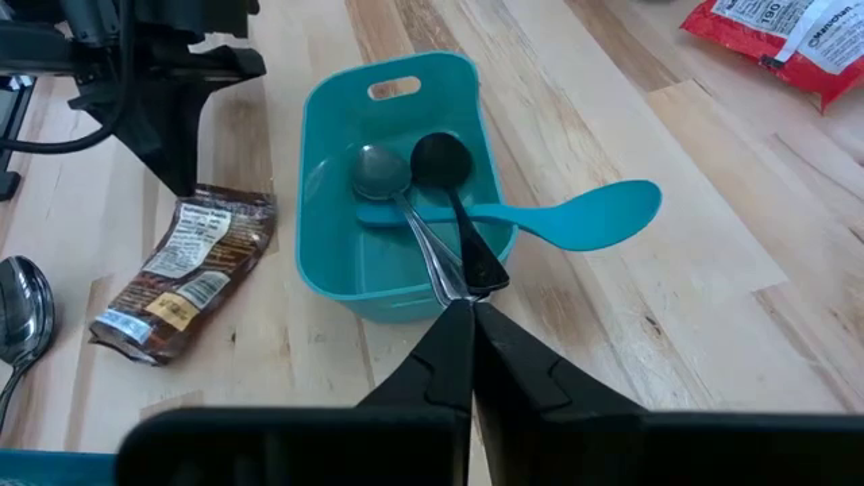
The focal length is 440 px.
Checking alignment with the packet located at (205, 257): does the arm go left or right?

left

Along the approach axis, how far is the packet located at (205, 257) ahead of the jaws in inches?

~6.3 inches

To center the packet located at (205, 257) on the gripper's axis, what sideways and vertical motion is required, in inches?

6.1 inches to the left; 1.9 inches down

